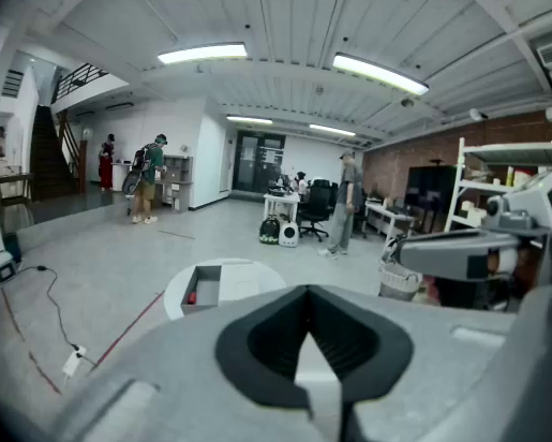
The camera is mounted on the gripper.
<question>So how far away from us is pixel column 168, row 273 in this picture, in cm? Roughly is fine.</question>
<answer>About 160 cm.</answer>
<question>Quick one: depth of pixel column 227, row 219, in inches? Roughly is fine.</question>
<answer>About 138 in.</answer>
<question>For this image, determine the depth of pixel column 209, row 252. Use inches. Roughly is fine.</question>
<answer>About 84 in.</answer>
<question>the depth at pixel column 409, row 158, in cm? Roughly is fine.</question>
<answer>About 265 cm.</answer>
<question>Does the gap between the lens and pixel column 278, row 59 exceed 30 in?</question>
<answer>Yes.</answer>
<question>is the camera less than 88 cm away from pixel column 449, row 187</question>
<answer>No.</answer>
